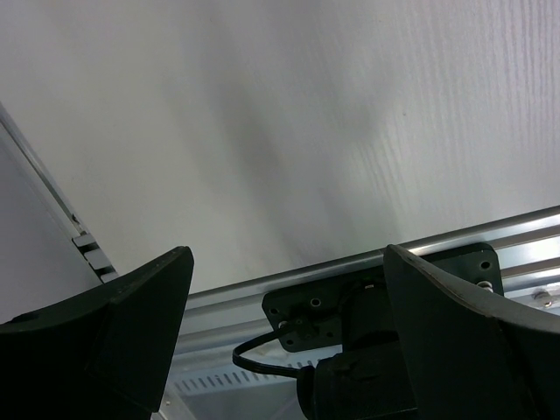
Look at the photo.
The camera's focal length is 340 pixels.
Query: Could you estimate how far the spot at pixel (x=392, y=161) is from the camera in cm? Leave out the unit.
Result: 24.6
Query: Report the depth value at the spot at pixel (x=315, y=164). Give it in cm. Leave out the unit.
Result: 25.4
Query: Work out how much farther the spot at pixel (x=395, y=115) lies from the camera than the spot at pixel (x=395, y=309) does. Give it in cm. Leave out the unit.
Result: 9.9
Query: Depth to the spot at pixel (x=153, y=184), please. Give it in cm. Leave out the unit.
Result: 27.8
Query: Depth estimate for the spot at pixel (x=280, y=262), please. Give it in cm. Leave out the unit.
Result: 29.9
Query: Along the viewing direction, how far away is the spot at pixel (x=229, y=150) in cm? Leave out the unit.
Result: 25.7
Query: Quick check: how far is the spot at pixel (x=315, y=164) from the spot at pixel (x=392, y=161) in cm? Leave out the unit.
Result: 5.6
